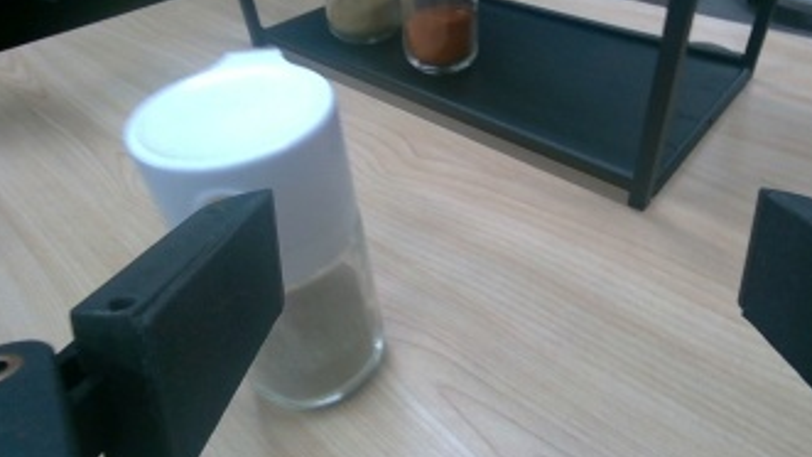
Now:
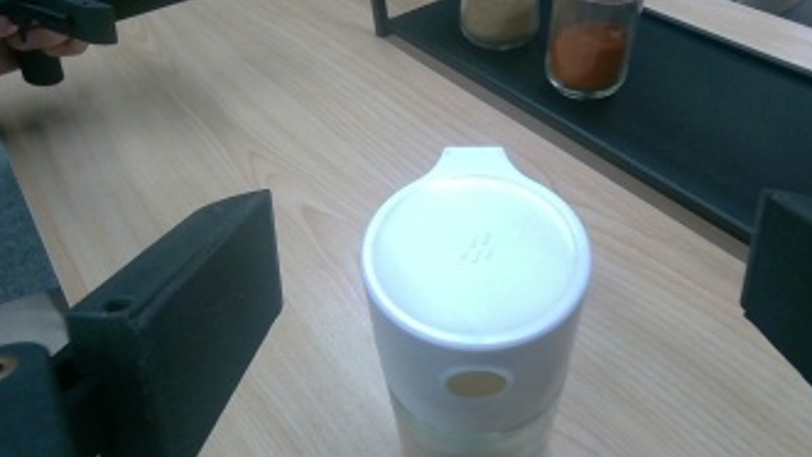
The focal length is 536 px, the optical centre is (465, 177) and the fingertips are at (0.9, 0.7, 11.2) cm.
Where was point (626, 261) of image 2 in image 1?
[474, 198]
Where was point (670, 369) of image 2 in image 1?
[509, 277]
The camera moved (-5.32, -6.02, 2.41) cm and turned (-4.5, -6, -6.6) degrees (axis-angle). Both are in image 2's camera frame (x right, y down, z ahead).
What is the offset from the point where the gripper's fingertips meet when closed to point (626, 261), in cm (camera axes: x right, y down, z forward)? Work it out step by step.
Match in image 1: (474, 198)
Lens distortion: small
Corrected for the turn = (474, 198) rotated by (4.5, 6, 6.6) degrees = (530, 160)
Disparity in y = 160 − 261 = -101 px
Pixels from centre = 160 − 177 = -17 px
Depth = (focal length × move down − pixels from centre × move ahead) / disparity = (536 × (-6.02) − (-17) × 2.41) / (-101) = (-3226.72 − (-40.97)) / (-101) = -3185.75 / (-101) = 31.5 cm
Right of the camera = (x − centre x) × depth / focal length = (626 − 465) × 31.5 / 536 = 9.5 cm
Down from the camera = (y − centre y) × depth / focal length = (261 − 177) × 31.5 / 536 = 4.9 cm
From the fingertips = (right, down, depth) − fingertips = (9.5, 4.9, 31.5) − (0.9, 0.7, 11.2) = (8.6, 4.2, 20.3) cm
Between the fingers? no
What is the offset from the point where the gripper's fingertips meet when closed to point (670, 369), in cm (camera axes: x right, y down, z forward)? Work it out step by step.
Match in image 1: (509, 277)
Lens distortion: small
Corrected for the turn = (509, 277) rotated by (4.5, 6, 6.6) degrees = (556, 243)
Disparity in y = 243 − 369 = -126 px
Pixels from centre = 243 − 177 = 66 px
Depth = (focal length × move down − pixels from centre × move ahead) / disparity = (536 × (-6.02) − 66 × 2.41) / (-126) = (-3226.72 − 159.06) / (-126) = -3385.78 / (-126) = 26.9 cm
Right of the camera = (x − centre x) × depth / focal length = (670 − 465) × 26.9 / 536 = 10.3 cm
Down from the camera = (y − centre y) × depth / focal length = (369 − 177) × 26.9 / 536 = 9.6 cm
From the fingertips = (right, down, depth) − fingertips = (10.3, 9.6, 26.9) − (0.9, 0.7, 11.2) = (9.4, 8.9, 15.7) cm
Between the fingers? no
